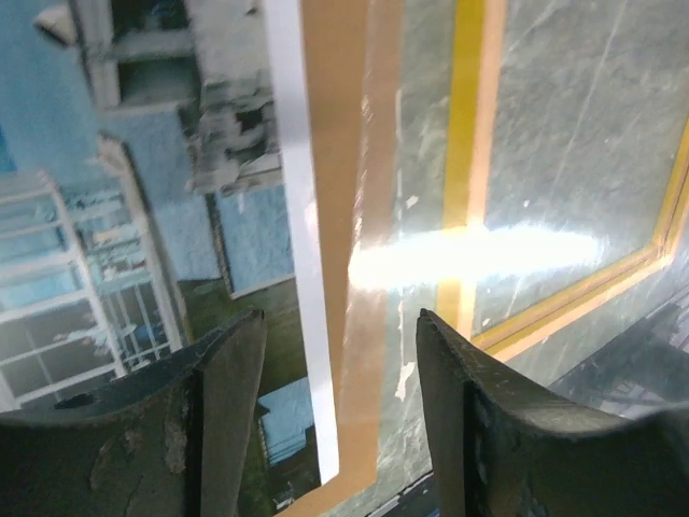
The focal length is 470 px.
* **farther object (the spot at 489,208 | the spot at 293,275):** The spot at 489,208.
* **point-to-point distance the spot at 585,74–the spot at 489,208:** 116 millimeters.
* **the spot at 78,191 to the spot at 293,275 straight line:** 101 millimeters.
* **the spot at 585,74 distance from lens:** 315 millimeters.
* **distance from the spot at 79,378 to the spot at 647,344:** 627 millimeters.
* **the spot at 647,344 depth (from camera):** 573 millimeters.
* **measured depth of the spot at 362,292:** 265 millimeters.
